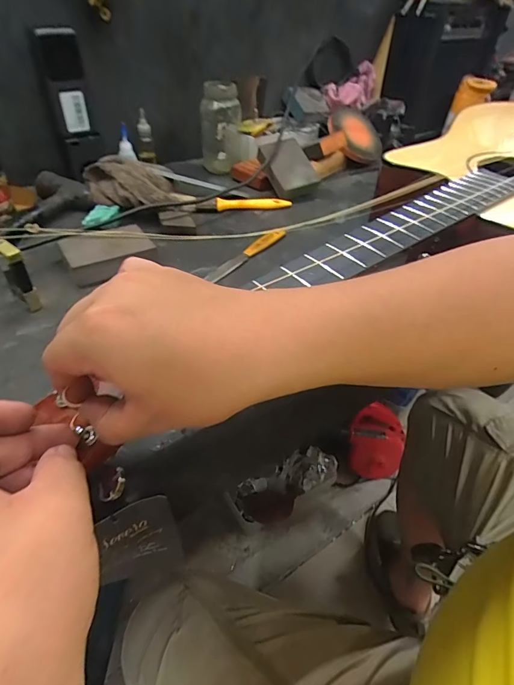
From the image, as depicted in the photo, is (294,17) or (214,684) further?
(294,17)

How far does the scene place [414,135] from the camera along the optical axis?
0.90 meters

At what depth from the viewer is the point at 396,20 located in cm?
79.3

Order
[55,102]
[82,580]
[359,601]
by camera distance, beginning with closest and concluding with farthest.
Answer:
[82,580] < [55,102] < [359,601]

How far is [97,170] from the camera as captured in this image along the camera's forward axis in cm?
57.4

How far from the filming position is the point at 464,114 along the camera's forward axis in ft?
2.40

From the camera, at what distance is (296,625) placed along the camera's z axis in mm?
390

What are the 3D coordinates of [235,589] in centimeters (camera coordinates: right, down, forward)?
(-2.3, 26.7, 42.8)

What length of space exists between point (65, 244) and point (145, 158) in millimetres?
324

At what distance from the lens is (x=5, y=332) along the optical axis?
391mm

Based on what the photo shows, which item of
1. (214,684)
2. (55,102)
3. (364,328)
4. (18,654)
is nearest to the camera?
(18,654)

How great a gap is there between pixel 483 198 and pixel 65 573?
1.571 ft

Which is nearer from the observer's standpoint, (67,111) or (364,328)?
(364,328)

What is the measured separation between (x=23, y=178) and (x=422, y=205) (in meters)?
0.59

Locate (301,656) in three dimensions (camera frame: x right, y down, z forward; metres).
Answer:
(0.041, 0.285, 0.360)

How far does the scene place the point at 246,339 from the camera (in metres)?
0.20

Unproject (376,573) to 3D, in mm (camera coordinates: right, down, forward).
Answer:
(289, 559, 958)

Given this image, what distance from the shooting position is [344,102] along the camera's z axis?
32.10 inches

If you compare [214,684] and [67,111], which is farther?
[67,111]

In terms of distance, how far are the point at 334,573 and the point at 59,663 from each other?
0.95m

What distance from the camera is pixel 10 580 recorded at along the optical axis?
138 mm

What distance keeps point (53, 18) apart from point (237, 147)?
0.32m

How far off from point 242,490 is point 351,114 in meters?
0.83
